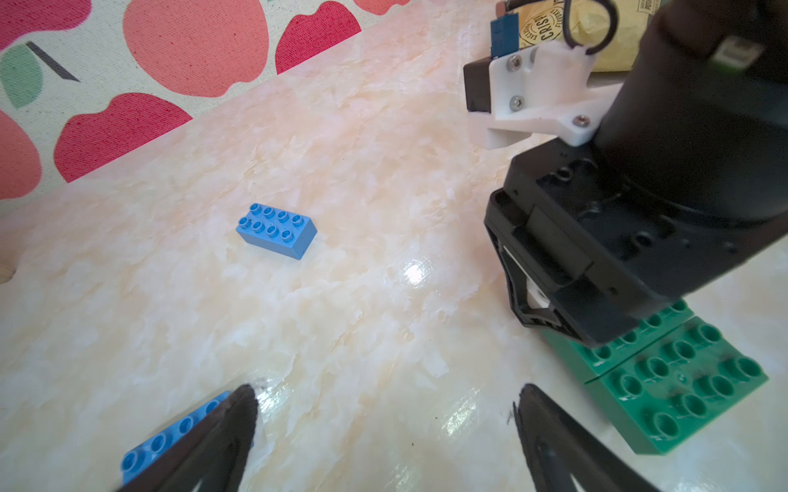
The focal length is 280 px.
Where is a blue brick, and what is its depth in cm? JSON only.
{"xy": [275, 229], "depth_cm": 23.5}
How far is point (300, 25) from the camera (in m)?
0.47
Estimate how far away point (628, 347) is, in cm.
13.6
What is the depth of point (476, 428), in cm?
15.9
